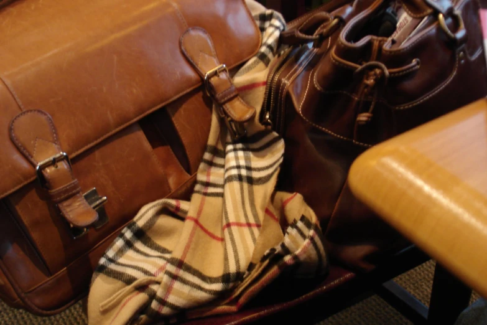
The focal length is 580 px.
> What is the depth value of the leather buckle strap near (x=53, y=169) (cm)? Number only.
70.8
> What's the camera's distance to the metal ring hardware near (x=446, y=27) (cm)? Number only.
68.0
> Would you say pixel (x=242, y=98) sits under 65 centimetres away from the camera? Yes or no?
No.
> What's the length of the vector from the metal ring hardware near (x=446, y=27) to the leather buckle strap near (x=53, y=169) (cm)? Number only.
49.6
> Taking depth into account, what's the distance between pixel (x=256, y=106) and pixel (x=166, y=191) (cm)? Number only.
17.3
